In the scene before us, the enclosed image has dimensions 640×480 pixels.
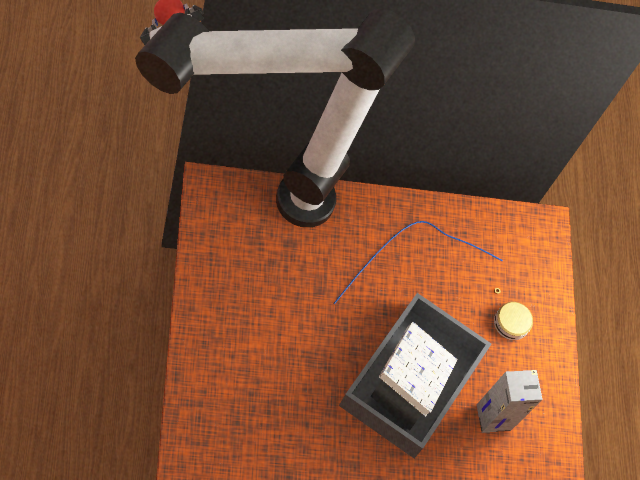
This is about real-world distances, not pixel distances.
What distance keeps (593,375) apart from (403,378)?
124.6 cm

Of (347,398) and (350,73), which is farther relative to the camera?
(347,398)

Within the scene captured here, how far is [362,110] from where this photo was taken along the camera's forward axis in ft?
8.74

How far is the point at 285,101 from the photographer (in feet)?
10.21

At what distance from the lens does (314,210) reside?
10.080 feet

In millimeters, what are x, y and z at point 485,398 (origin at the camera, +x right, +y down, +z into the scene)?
(361, 346, 2913)

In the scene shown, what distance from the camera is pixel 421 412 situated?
9.294 feet

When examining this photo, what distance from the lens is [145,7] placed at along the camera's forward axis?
13.722 feet

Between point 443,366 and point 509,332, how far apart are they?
0.20 meters

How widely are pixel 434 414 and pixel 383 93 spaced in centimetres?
74.0

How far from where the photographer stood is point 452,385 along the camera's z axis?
2980 mm

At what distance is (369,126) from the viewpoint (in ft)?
10.50

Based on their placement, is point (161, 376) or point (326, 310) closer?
point (326, 310)

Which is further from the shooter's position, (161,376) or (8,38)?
(8,38)

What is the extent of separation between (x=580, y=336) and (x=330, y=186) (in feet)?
4.33

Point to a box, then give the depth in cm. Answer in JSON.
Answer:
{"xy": [509, 401], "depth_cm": 276.8}

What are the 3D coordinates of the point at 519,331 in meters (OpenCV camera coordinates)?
(0.453, 0.208, 3.033)

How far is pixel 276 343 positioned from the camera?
9.680 ft
